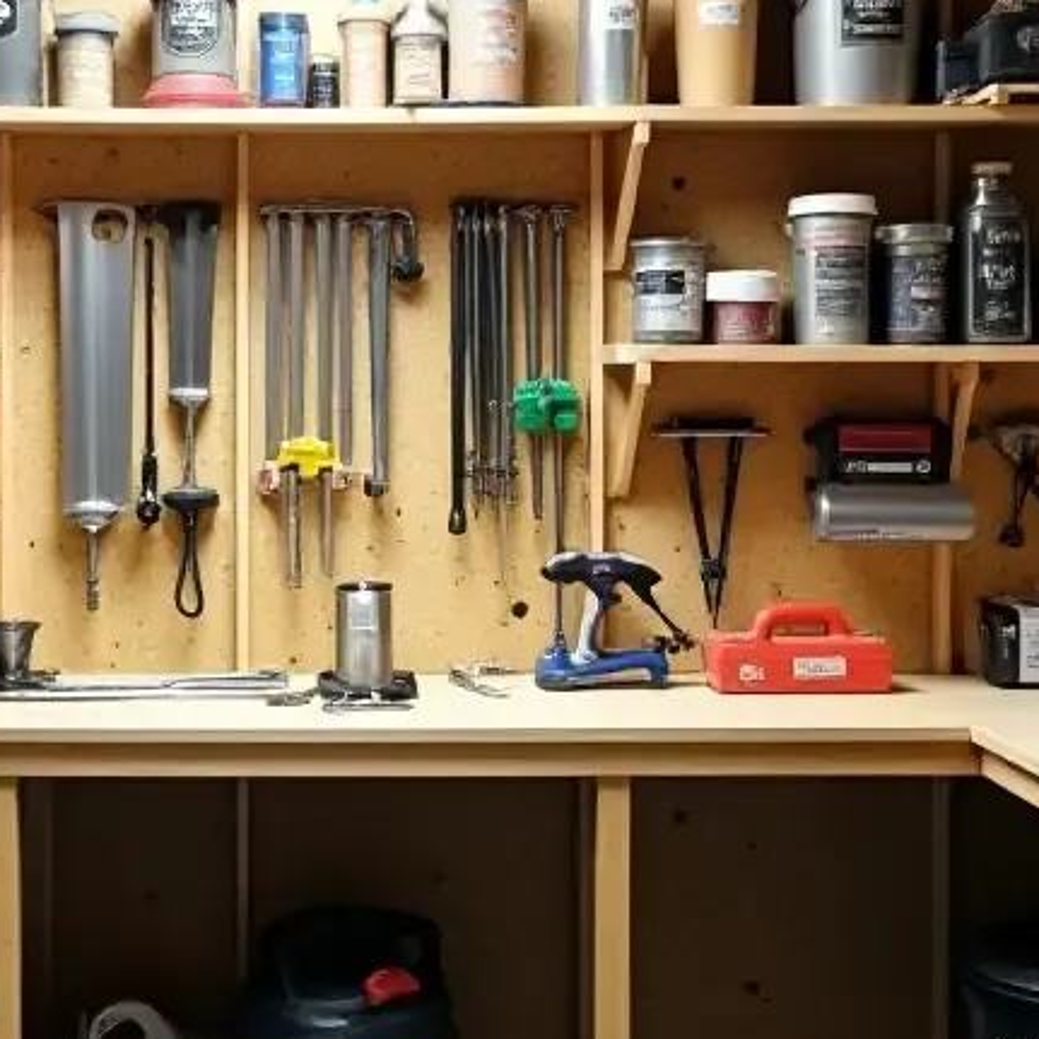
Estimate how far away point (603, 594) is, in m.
3.873
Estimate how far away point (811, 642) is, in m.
3.797
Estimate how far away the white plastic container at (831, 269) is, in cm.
386.1
